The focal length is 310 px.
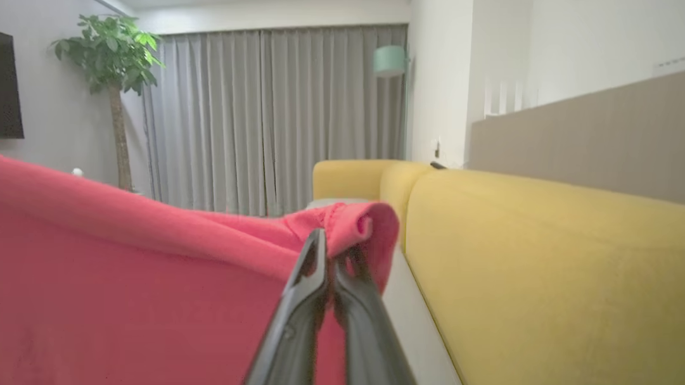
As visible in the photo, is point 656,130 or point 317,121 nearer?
point 656,130

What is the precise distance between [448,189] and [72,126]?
121.18 inches

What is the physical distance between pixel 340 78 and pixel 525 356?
3.25m

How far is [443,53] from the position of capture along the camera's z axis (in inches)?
76.91

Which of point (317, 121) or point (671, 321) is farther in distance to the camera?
point (317, 121)

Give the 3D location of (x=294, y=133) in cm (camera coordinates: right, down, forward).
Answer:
(-52.5, -63.3, 342.0)

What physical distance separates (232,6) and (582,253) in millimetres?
3741

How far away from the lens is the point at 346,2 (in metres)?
3.18

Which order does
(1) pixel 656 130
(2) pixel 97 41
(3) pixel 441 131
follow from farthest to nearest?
(2) pixel 97 41
(3) pixel 441 131
(1) pixel 656 130

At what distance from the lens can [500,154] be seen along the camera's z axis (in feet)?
4.09

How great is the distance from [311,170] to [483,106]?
7.145ft

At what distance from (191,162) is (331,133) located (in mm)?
1612

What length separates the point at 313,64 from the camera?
131.04 inches

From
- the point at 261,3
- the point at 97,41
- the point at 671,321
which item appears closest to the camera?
the point at 671,321

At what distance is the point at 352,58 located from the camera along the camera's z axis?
10.851 feet

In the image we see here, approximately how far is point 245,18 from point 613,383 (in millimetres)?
3746

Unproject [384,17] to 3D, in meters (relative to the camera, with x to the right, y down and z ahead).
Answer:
(0.413, -1.716, 3.182)

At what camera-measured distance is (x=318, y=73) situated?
10.949ft

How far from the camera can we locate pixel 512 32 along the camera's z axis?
1.49 meters

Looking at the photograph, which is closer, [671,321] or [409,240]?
[671,321]

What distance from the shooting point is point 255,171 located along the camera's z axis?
11.414 feet

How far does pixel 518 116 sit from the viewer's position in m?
1.12

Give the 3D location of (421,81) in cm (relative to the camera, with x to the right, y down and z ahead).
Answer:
(62.5, -88.0, 256.8)
